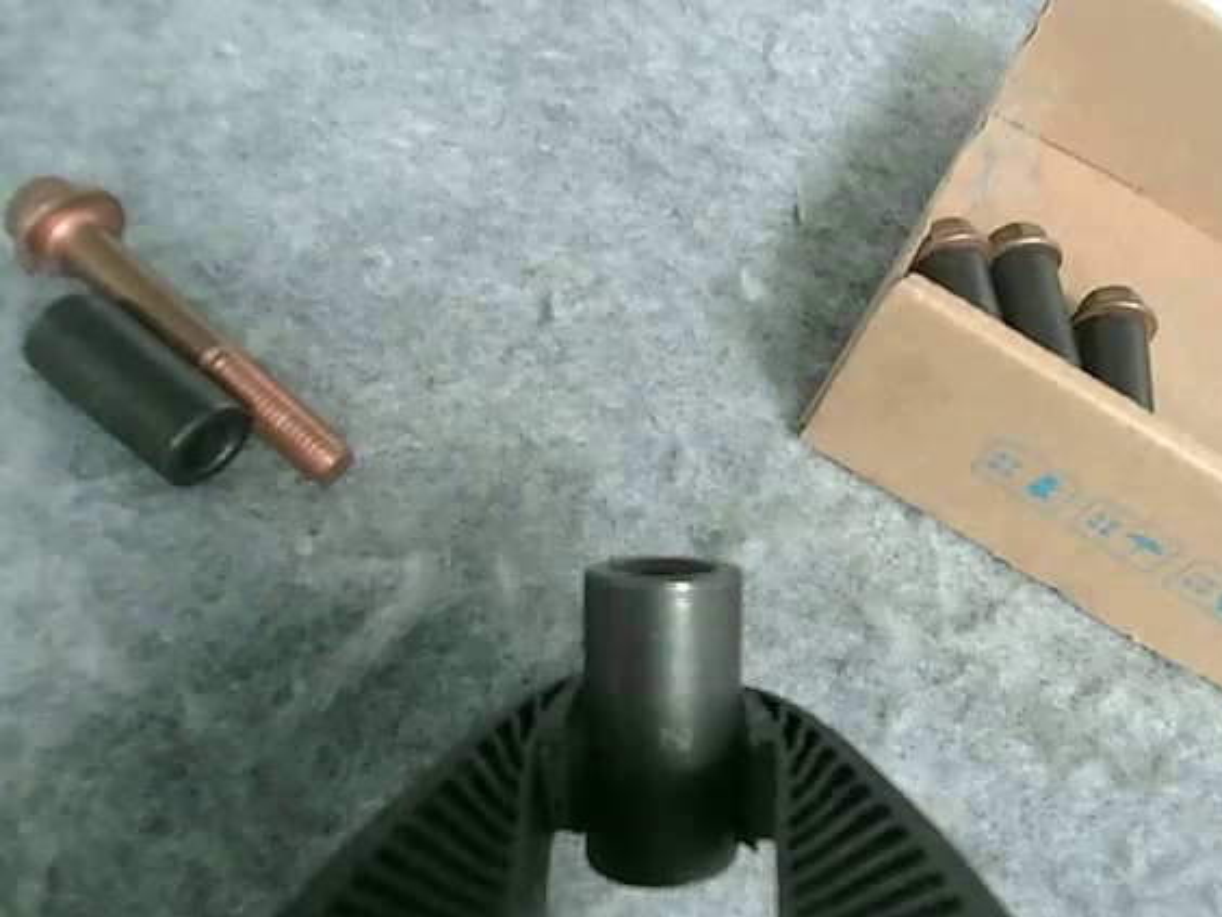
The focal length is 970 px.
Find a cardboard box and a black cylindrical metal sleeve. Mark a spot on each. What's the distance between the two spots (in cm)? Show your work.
Cardboard box: at (1205, 174), depth: about 27.6 cm
Black cylindrical metal sleeve: at (83, 345), depth: about 16.2 cm
Offset in the image plane: about 25.1 cm
Depth offset = 27.6 - 16.2 = 11.4 cm
Distance = sqrt(offset in the image plane^2 + depth offset^2) = sqrt(25.1^2 + 11.4^2) = 27.6 cm
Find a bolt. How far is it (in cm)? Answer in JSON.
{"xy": [66, 226], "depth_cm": 17.4}
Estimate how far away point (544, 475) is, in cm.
19.0
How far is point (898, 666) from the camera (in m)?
0.19
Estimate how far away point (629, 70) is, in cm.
25.4
